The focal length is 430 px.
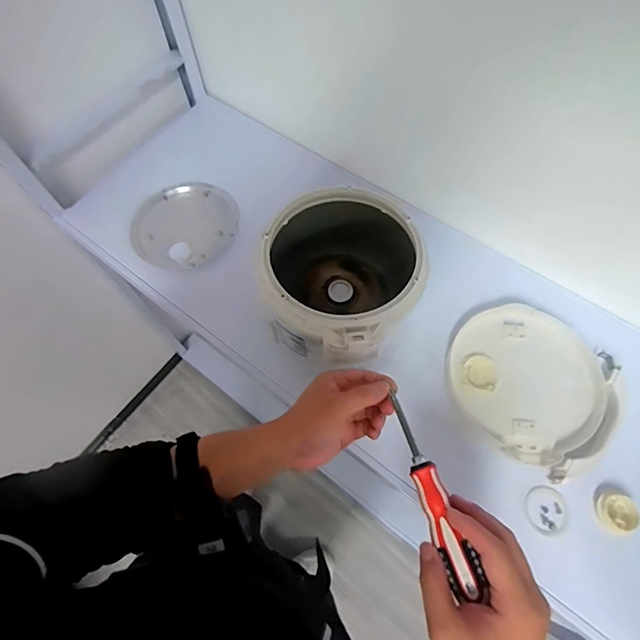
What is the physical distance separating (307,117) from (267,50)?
0.539 feet

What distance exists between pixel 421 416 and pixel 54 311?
2.512 feet

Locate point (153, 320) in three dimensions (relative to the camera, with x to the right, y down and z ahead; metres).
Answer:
(-0.469, 0.000, 1.203)

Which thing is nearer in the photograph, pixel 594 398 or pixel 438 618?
pixel 438 618

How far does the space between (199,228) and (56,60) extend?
1.147 ft

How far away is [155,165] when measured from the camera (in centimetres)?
87.6

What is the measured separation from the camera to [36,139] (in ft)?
2.283

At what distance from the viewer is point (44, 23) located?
2.069 feet

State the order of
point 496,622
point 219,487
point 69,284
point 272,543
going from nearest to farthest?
point 496,622 < point 219,487 < point 69,284 < point 272,543

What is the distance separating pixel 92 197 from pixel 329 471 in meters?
1.106

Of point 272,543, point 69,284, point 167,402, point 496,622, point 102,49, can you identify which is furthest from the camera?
point 167,402

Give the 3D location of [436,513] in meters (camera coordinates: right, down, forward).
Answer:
(0.100, 0.165, 0.383)

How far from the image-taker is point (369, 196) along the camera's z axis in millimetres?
522

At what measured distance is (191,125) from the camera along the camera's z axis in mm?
889

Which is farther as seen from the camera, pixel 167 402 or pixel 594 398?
pixel 167 402

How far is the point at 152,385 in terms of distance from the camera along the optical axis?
1.600 meters

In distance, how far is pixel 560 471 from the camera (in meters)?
0.566

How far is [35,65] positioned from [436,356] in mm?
766

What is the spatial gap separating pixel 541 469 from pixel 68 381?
1041mm

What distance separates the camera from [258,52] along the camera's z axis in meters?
0.832

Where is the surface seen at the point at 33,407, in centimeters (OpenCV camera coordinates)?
(-69.9, 21.1, 104.5)

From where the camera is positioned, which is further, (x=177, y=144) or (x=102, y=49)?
(x=177, y=144)

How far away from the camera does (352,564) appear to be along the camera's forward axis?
4.430ft
